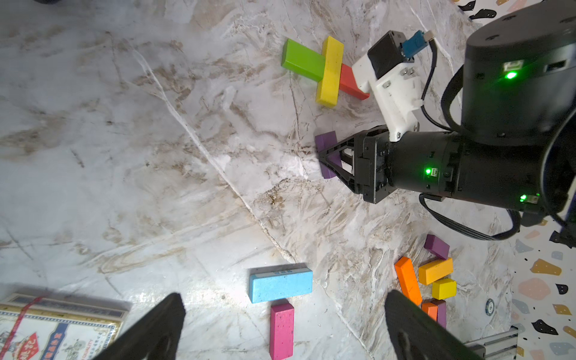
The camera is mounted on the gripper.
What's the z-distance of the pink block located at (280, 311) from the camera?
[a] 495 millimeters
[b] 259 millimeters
b
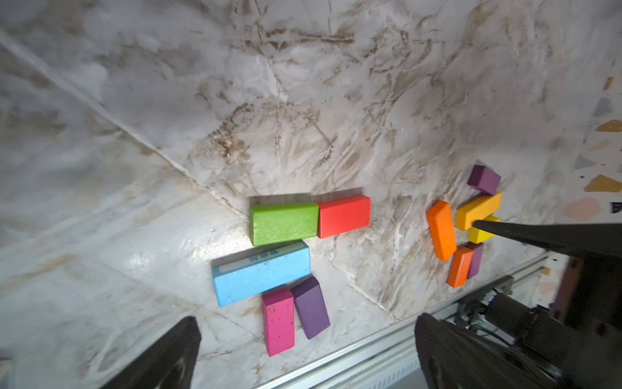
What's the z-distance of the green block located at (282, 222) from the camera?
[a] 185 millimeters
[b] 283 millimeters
a
